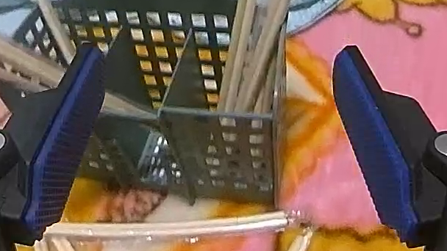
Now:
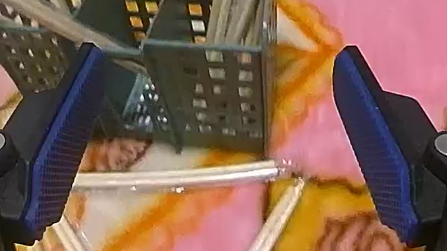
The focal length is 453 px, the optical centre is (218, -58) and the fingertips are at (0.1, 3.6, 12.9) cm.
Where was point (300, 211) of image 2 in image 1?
out of view
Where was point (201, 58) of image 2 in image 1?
[215, 120]
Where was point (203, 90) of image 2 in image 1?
[215, 149]
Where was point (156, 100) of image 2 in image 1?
[170, 153]
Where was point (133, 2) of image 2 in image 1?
[147, 62]
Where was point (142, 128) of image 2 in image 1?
[157, 180]
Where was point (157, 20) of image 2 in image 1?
[172, 85]
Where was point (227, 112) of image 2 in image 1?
[238, 165]
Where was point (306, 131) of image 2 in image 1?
[314, 183]
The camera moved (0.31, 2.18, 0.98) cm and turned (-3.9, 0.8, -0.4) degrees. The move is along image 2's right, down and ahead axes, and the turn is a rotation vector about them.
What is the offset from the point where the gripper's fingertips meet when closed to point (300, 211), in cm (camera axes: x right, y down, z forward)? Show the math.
Same point in image 1: out of view, so can't triangulate
Depth by eye ~ 23.1 cm
Right of the camera ~ 4.9 cm
Down from the camera ~ 16.0 cm
Offset = (right, down, depth) - fingertips = (4.9, 16.0, 23.1) - (0.1, 3.6, 12.9) = (4.8, 12.4, 10.2) cm
Would closing now pinch that exact spot? no
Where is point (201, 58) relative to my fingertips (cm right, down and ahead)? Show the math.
Same point in image 1: (215, 120)
Lens distortion: too large to triangulate
Depth by eye ~ 22.1 cm
Right of the camera ~ -0.9 cm
Down from the camera ~ 5.8 cm
Offset = (right, down, depth) - fingertips = (-0.9, 5.8, 22.1) - (0.1, 3.6, 12.9) = (-1.0, 2.2, 9.2) cm
Would closing now pinch that exact spot? no
